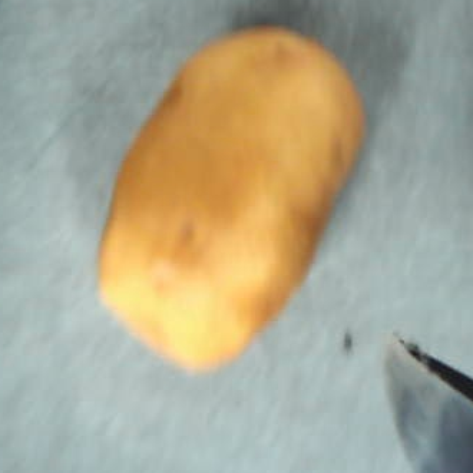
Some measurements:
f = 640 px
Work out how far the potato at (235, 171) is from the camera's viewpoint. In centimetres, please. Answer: 16.0cm
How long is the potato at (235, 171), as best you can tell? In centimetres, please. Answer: 9.2cm
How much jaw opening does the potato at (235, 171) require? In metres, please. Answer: 0.057m
